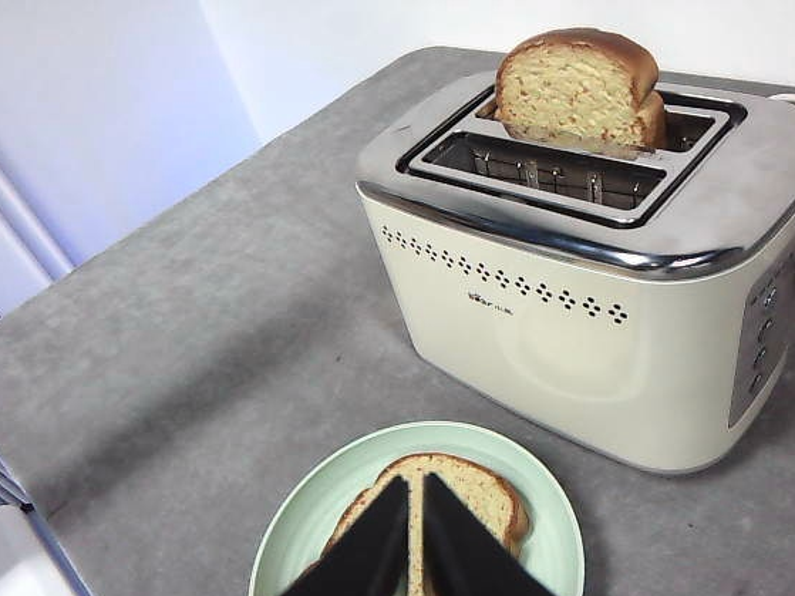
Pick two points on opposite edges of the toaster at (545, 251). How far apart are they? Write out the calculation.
True span ≈ 24.6 cm
Edge pixels: (367, 217), (792, 300)
Span in the image = √((792 - 367)² + (300 - 217)²) = 433 px
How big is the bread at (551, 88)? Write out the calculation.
True span ≈ 9.7 cm
Edge pixels: (495, 88), (652, 88)
Span in the image = 652 - 495 = 157 px
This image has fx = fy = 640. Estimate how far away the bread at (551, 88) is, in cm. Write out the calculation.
Distance = focal length × true span / span in the image = 640 × 9.7 / 157 = 39.5 cm
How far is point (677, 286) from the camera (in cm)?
28.3
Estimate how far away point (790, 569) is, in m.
0.348
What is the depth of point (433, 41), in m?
0.991
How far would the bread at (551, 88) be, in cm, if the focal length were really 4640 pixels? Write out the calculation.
Distance = focal length × true span / span in the image = 4640 × 9.7 / 157 = 286.7 cm
